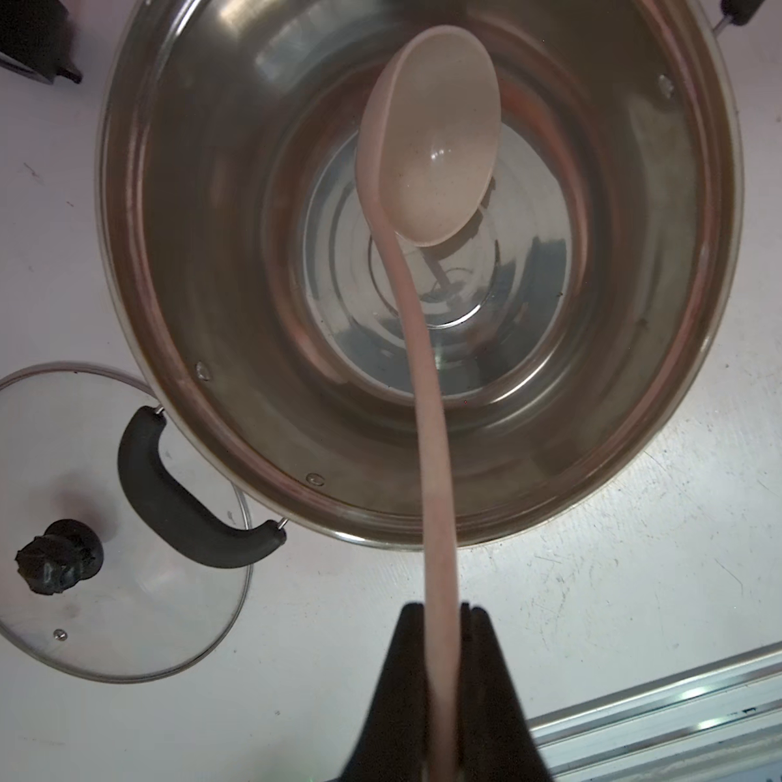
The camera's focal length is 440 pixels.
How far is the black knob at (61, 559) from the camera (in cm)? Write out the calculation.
Real span ≈ 3.8 cm
Edges: (43, 535), (78, 581)
Apparent span = √((78 - 43)² + (581 - 535)²) = 58 px
Depth = focal length · real span / apparent span = 440 · 3.8 / 58 = 28.8 cm
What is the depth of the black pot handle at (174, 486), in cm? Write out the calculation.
Real span ≈ 7.9 cm
Edges: (122, 436), (254, 562)
Apparent span = √((254 - 122)² + (562 - 436)²) = 182 px
Depth = focal length · real span / apparent span = 440 · 7.9 / 182 = 19.1 cm
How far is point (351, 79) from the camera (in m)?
0.243
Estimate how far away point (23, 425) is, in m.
0.330
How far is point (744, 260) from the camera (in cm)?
29.1
